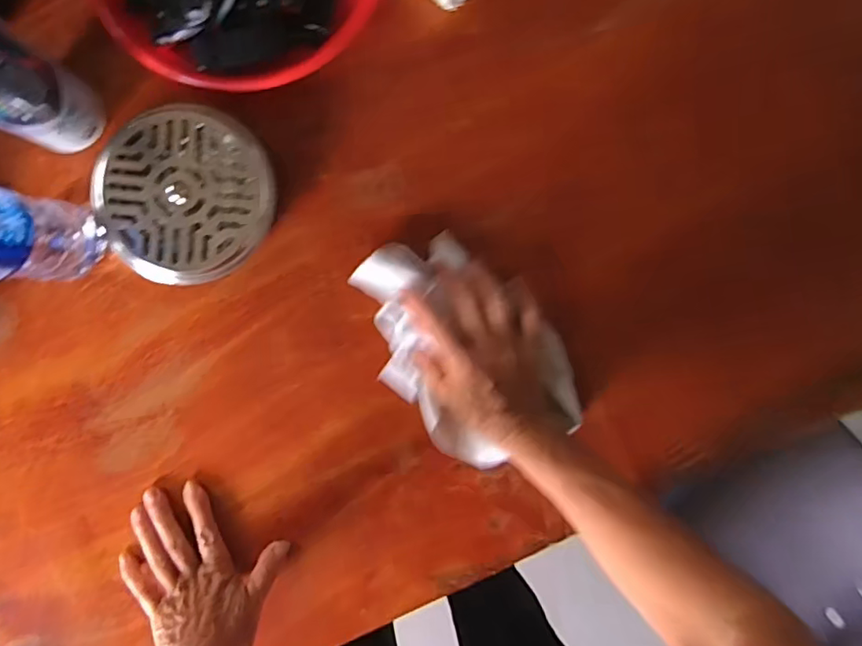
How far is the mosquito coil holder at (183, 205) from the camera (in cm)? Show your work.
Edges: (89, 193), (277, 193)
True span ≈ 15.8 cm
Span in the image = 277 - 89 = 188 px
Focal length ≈ 580 px
Distance = focal length · true span / span in the image = 580 · 15.8 / 188 = 48.7 cm
